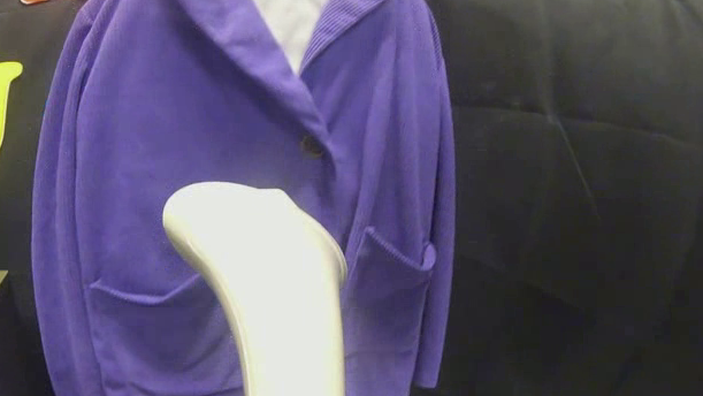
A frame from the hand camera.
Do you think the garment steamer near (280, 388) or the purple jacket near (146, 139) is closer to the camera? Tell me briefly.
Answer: It looks like the garment steamer is nearer.
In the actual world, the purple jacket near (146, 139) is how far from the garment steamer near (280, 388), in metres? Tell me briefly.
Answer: Just about 0.238 m.
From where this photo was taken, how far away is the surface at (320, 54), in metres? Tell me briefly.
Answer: Depth: 0.301 m.
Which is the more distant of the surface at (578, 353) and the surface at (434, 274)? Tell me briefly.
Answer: The more distant is the surface at (578, 353).
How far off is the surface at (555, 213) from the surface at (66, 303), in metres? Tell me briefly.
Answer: approx 0.748 m
